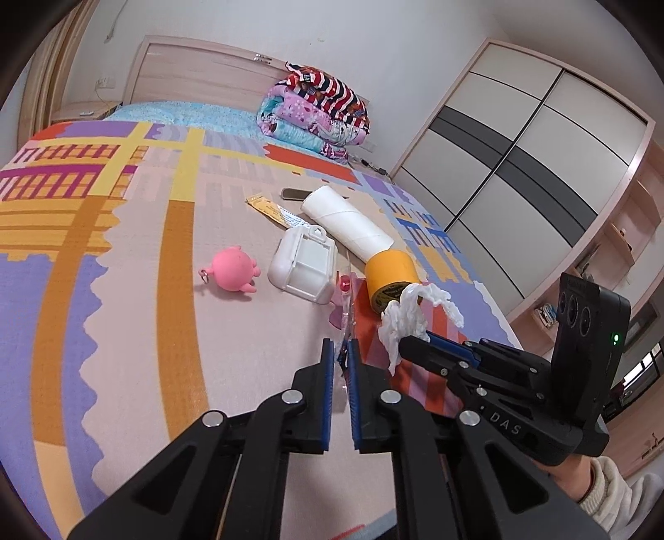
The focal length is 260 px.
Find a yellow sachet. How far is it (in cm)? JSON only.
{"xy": [265, 207], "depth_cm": 24.0}
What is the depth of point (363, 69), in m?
1.41
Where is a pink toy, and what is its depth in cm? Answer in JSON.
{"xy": [233, 270], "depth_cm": 15.1}
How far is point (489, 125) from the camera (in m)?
1.49
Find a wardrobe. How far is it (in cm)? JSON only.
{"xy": [518, 165], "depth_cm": 135.1}
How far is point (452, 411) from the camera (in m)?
0.19
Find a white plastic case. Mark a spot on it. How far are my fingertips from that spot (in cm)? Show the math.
Where the fingertips would meet: at (338, 350), depth: about 13.1 cm
White plastic case: at (302, 266), depth: about 18.5 cm
Ahead = object depth - fingertip depth = 18.5 - 13.1 = 5.4 cm
Right of the fingertips: about -2.6 cm
Down from the fingertips: about -4.8 cm
Distance = sqrt(ahead^2 + right^2 + down^2) = sqrt(5.4^2 + (-2.6)^2 + (-4.8)^2) = 7.7 cm
